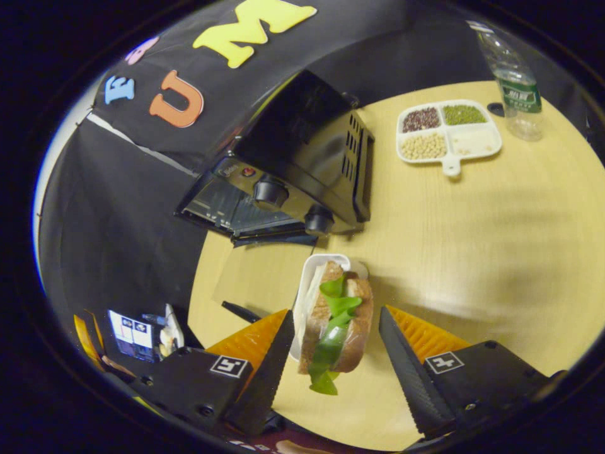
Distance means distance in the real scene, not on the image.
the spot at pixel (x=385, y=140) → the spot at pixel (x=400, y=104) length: 13.4 centimeters
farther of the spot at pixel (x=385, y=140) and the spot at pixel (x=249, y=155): the spot at pixel (x=385, y=140)
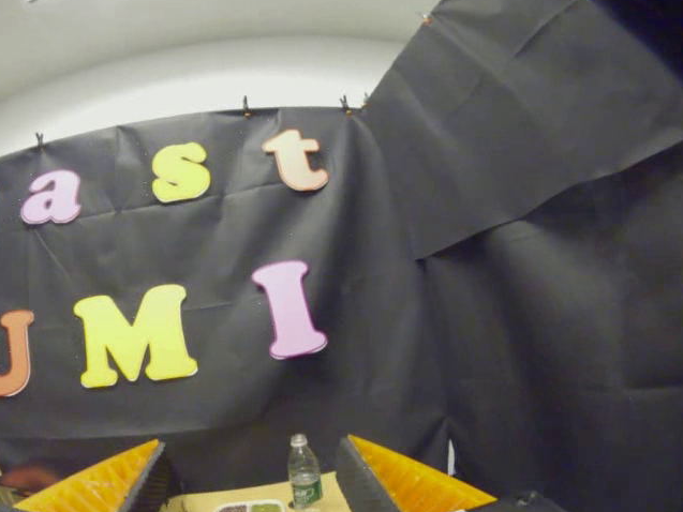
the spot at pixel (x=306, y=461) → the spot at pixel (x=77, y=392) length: 71.6 centimeters
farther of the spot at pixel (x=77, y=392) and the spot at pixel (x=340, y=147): the spot at pixel (x=340, y=147)
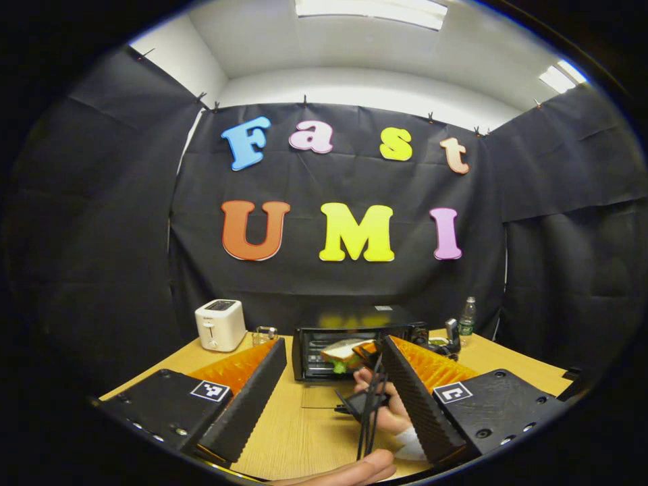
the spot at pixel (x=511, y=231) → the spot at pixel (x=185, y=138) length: 182.3 centimeters
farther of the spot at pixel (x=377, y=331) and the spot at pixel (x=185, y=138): the spot at pixel (x=185, y=138)
